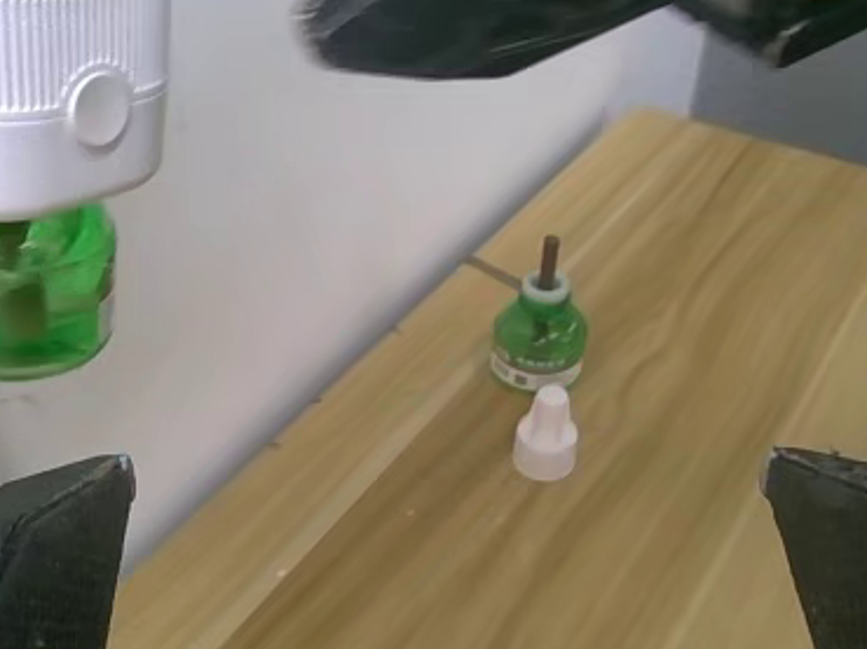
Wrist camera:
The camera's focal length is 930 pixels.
1. If a radar at the camera scanned the scene, which of the green liquid bottle seen at 3,289 or the small white cap seen at 544,439 would give the longer echo delay?
the small white cap
2. Suppose another picture is butted against this photo's right edge. Is the green liquid bottle seen at 3,289 nearer that shared border than the opposite edge?
no
3. To approach the green liquid bottle seen at 3,289 from the side facing the small white cap seen at 544,439, do I come in from the left or right, in the camera view?
right
4. In OpenGL-style texture coordinates with v = 0 at the bottom of the image, which has the smaller v, the small white cap seen at 544,439 or the green liquid bottle seen at 3,289?
the small white cap
